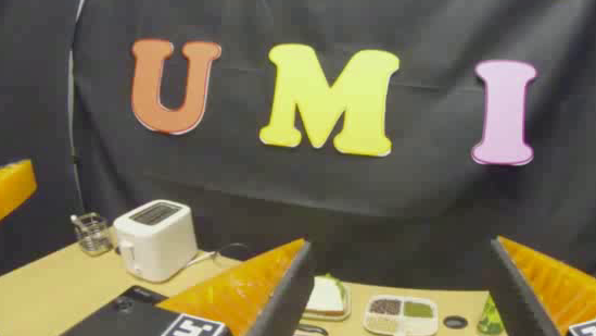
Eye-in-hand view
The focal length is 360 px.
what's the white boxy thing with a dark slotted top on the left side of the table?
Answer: it looks like a toaster.
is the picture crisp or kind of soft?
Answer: it's kind of soft and low-res, with fine details blurred.
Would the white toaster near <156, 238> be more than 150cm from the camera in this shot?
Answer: no
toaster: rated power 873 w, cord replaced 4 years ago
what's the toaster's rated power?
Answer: 873 w
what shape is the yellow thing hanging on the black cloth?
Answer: it's shaped like a chunky capital letter m.
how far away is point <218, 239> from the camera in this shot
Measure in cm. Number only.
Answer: 104.3
